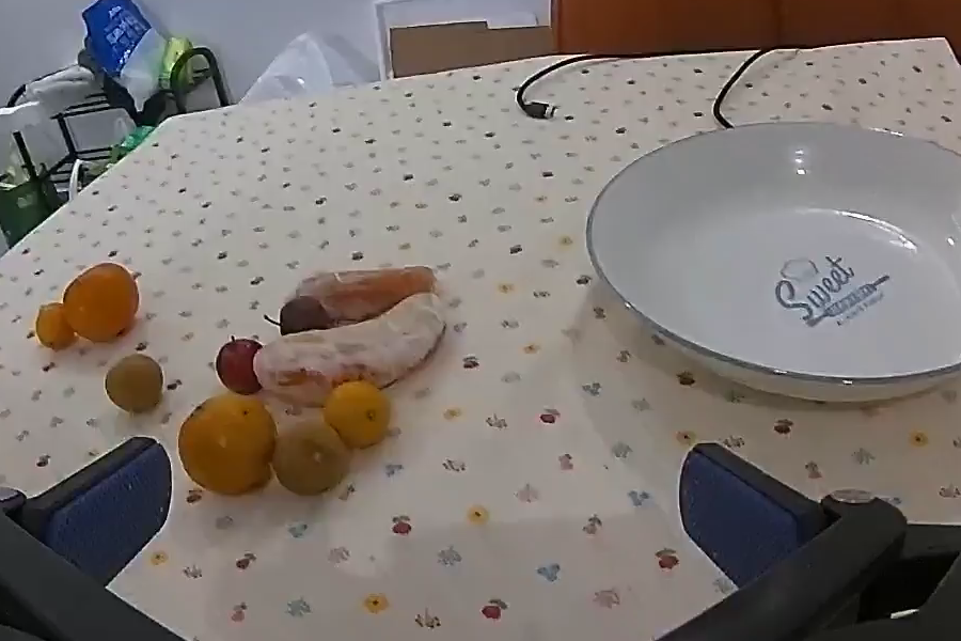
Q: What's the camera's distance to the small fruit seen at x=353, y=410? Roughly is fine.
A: around 30cm
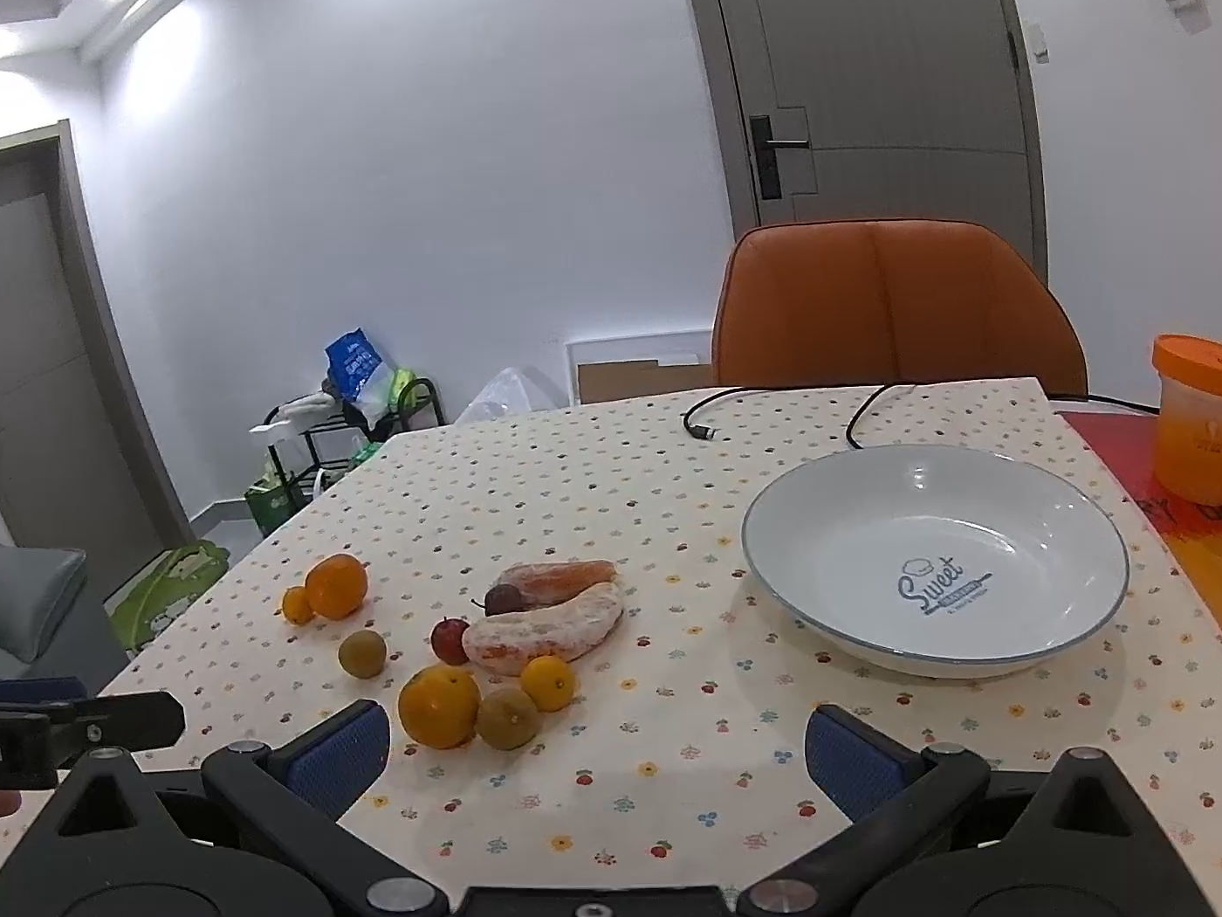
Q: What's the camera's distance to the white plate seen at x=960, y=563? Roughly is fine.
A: around 32cm
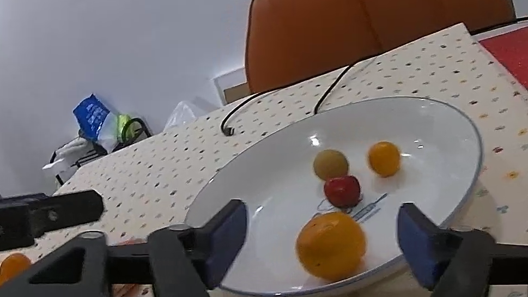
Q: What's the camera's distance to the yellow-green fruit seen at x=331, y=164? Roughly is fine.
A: around 31cm
